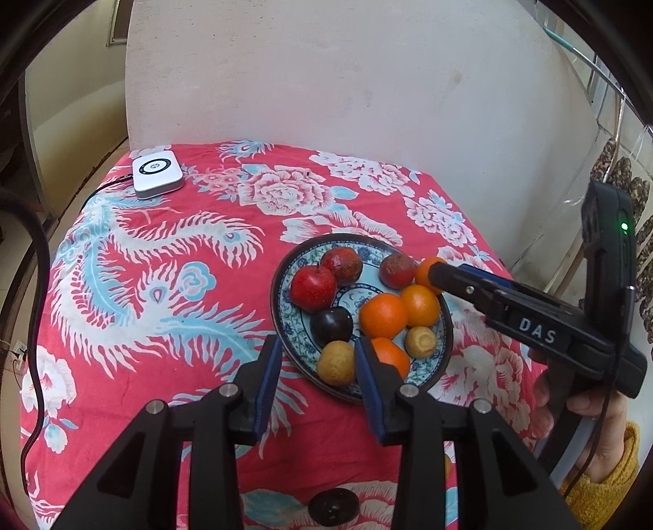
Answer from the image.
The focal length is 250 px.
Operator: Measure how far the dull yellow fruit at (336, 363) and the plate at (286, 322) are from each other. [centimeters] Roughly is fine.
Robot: It's about 5 cm.
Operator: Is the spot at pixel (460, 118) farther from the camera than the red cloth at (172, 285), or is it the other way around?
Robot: I think the spot at pixel (460, 118).
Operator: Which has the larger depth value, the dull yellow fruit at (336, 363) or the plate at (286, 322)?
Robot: The plate sits farther back.
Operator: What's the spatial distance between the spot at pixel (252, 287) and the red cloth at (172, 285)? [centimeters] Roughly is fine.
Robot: Estimated: 6 cm.
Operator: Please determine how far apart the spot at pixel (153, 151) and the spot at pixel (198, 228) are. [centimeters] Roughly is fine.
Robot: It comes to 21 cm.
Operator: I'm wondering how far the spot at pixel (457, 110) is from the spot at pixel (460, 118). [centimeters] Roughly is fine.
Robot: They're about 2 cm apart.
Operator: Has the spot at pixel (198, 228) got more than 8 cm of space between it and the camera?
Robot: Yes
